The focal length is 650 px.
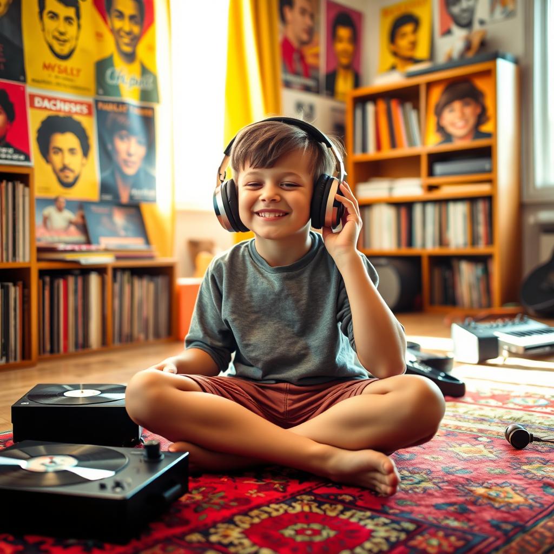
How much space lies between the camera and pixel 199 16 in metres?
3.14

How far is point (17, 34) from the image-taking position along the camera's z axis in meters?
2.20

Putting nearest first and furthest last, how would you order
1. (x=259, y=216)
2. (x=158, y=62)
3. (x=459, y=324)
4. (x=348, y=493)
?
(x=348, y=493) → (x=259, y=216) → (x=459, y=324) → (x=158, y=62)

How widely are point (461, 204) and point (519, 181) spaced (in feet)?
1.07

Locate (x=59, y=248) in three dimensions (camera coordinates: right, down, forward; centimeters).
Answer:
(-76, -10, 225)

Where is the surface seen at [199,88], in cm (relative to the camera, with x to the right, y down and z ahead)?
(-38, -93, 318)

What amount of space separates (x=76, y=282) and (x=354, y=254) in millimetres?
1483

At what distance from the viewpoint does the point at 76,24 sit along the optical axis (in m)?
2.47

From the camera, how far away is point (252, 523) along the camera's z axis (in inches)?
32.4

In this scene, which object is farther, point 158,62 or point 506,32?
point 506,32

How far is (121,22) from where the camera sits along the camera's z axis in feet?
8.65

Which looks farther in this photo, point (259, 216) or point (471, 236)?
point (471, 236)

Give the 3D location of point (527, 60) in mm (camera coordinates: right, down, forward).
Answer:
(1277, -1106, 3301)

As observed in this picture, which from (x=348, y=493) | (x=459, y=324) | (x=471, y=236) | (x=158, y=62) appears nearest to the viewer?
(x=348, y=493)

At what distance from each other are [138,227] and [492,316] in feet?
5.30

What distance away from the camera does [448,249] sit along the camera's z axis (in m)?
3.36

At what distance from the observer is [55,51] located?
2404 millimetres

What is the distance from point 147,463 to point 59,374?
1190 millimetres

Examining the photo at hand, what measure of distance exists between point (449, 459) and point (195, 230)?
224 centimetres

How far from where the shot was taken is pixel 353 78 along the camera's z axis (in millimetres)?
3930

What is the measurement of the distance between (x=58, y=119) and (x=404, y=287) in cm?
187

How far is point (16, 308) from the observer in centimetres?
202
